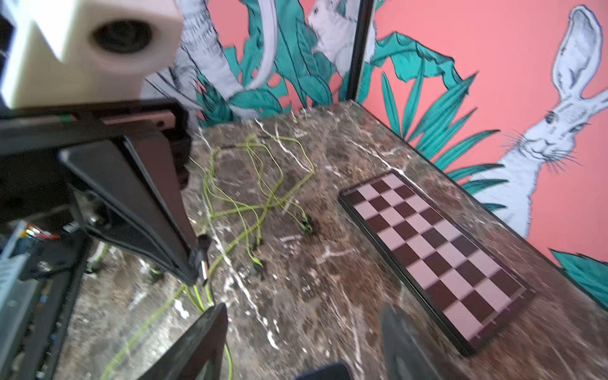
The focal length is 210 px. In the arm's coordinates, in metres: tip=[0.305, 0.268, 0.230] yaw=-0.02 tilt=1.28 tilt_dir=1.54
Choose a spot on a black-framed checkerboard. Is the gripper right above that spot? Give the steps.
Black-framed checkerboard: pixel (434, 253)
Spot straight below the gripper: below the image
Gap right in the image ≈ 0.211 m
Gap up in the image ≈ 0.150 m
Image right, in the arm's axes = (cos(yaw), sin(yaw)) = (cos(-0.02), sin(-0.02)) = (1.000, -0.020)
Image up, in the arm's axes = (-sin(yaw), cos(yaw)) = (0.020, 1.000)
Move = gap right · image right + gap up · image up = 0.211 · (1.000, -0.020) + 0.150 · (0.020, 1.000) = (0.214, 0.146) m
Goal = tip + move = (0.305, 0.268) + (0.214, 0.146) = (0.519, 0.414) m
Distance to move = √(0.214² + 0.146²) = 0.259 m
Lined up (within 0.02 m)? 0.259 ≥ 0.02, so no
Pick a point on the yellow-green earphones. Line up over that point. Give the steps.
Yellow-green earphones: pixel (268, 205)
Spot straight below the gripper: below the image
Gap right in the image ≈ -0.062 m
Gap up in the image ≈ 0.259 m
Image right, in the arm's axes = (cos(yaw), sin(yaw)) = (cos(-0.02), sin(-0.02)) = (1.000, -0.020)
Image up, in the arm's axes = (-sin(yaw), cos(yaw)) = (0.020, 1.000)
Move = gap right · image right + gap up · image up = -0.062 · (1.000, -0.020) + 0.259 · (0.020, 1.000) = (-0.057, 0.260) m
Goal = tip + move = (0.305, 0.268) + (-0.057, 0.260) = (0.248, 0.528) m
Distance to move = √((-0.057)² + 0.260²) = 0.266 m
Lined up already (within 0.02 m)? 0.266 ≥ 0.02, so no
